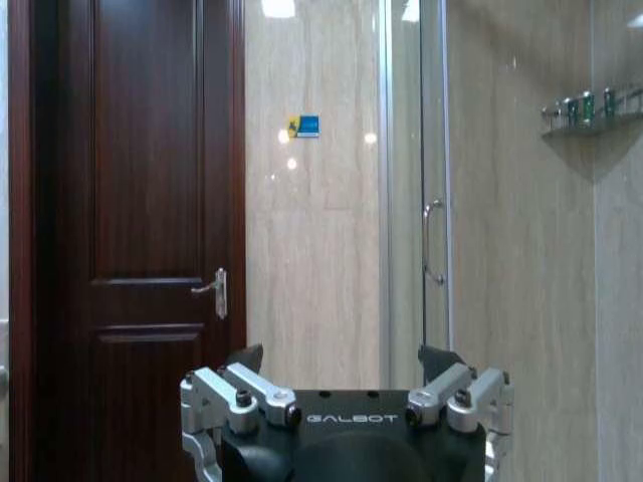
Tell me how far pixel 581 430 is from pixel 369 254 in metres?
0.926

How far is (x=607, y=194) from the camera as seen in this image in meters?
1.156

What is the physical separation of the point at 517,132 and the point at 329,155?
2.481ft

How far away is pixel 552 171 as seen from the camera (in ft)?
4.222

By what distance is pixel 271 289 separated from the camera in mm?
1210

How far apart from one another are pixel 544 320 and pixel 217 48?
5.024 ft

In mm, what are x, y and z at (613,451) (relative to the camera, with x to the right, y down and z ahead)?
(975, 517, 1097)

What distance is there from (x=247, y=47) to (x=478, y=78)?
90.9cm

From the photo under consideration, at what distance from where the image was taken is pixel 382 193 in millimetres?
1229

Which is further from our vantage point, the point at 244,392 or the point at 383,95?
the point at 383,95

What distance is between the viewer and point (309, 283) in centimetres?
121.8

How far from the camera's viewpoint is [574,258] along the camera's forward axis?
1263 mm

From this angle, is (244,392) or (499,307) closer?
(244,392)

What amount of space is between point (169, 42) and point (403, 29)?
923mm

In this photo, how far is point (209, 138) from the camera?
1.304 meters

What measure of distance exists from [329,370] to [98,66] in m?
1.265

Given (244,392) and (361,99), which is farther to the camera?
(361,99)

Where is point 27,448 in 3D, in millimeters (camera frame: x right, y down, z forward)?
(-1029, 525, 1133)

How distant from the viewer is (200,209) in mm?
1296

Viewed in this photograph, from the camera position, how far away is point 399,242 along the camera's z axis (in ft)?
3.978

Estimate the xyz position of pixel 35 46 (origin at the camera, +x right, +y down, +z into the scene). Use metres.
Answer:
(-1.050, -0.547, 1.189)
